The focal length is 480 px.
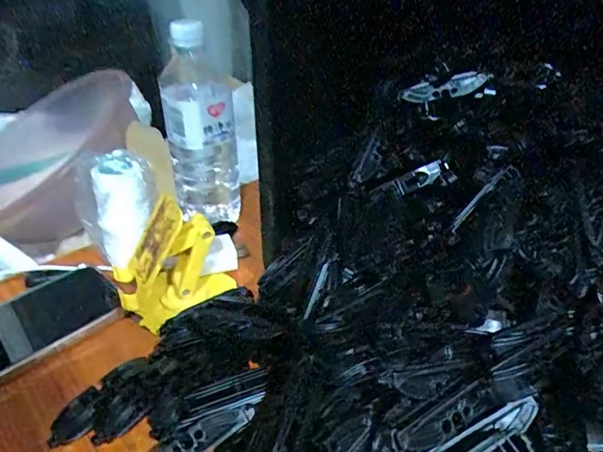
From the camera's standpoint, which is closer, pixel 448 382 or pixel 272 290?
pixel 448 382

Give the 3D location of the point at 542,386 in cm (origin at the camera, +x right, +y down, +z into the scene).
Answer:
(13.4, 8.9, 26.4)

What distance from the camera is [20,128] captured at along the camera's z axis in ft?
3.155

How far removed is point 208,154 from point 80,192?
0.130 m

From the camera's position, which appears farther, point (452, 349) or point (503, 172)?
point (503, 172)

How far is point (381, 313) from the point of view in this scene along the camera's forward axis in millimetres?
334

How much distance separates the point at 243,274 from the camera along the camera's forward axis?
1.573 ft

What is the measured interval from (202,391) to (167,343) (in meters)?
0.055

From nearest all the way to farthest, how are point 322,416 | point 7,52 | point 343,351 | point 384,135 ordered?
point 322,416, point 343,351, point 384,135, point 7,52

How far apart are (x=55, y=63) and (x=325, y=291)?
2.036 feet

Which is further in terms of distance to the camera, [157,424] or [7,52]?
[7,52]

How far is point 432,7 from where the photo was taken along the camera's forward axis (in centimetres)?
35.8

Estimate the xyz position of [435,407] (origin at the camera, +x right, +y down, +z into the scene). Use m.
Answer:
(0.074, 0.100, 0.262)

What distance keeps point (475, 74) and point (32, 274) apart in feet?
1.482

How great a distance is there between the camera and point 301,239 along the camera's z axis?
40.6cm

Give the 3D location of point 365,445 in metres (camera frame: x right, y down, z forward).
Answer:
(0.036, 0.123, 0.267)

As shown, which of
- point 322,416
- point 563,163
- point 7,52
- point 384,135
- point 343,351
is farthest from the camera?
point 7,52

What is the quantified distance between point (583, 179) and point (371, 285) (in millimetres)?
178

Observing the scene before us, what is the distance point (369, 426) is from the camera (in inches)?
10.70

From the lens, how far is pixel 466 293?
0.329 meters

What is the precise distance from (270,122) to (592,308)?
0.868 ft

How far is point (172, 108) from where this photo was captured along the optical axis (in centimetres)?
47.4

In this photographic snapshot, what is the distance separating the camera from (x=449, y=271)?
342mm
